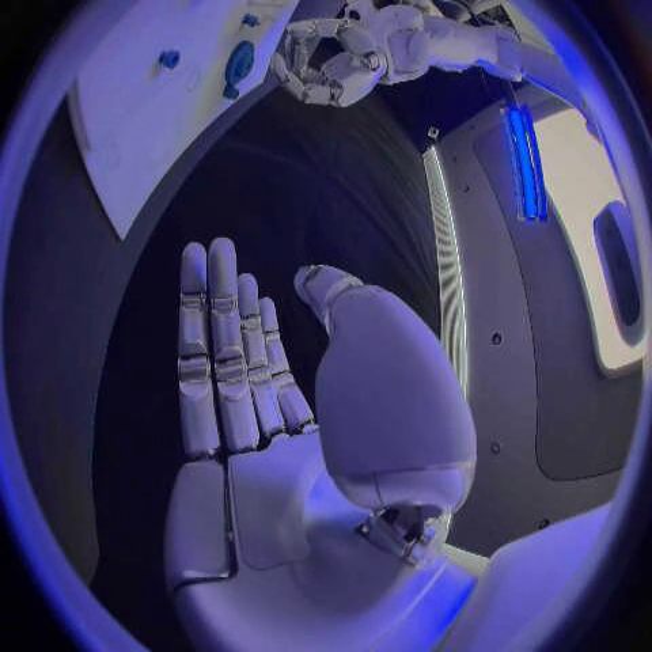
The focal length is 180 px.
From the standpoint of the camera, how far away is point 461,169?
74.33 inches

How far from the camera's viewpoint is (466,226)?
1744 mm

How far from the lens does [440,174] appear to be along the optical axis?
2140mm

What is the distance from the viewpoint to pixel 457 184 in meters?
1.924

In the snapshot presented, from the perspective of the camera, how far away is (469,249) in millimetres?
1682

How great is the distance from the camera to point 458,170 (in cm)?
192.7

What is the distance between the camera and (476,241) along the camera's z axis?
1.624m
